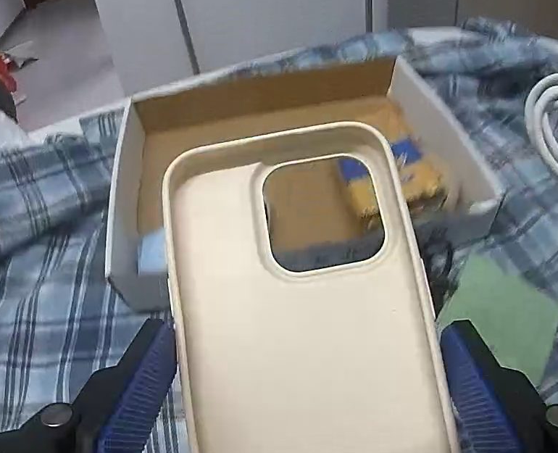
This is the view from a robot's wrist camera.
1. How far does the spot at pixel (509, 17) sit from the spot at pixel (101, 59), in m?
2.10 m
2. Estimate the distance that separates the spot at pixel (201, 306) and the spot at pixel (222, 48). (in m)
1.41 m
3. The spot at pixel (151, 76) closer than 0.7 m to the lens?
no
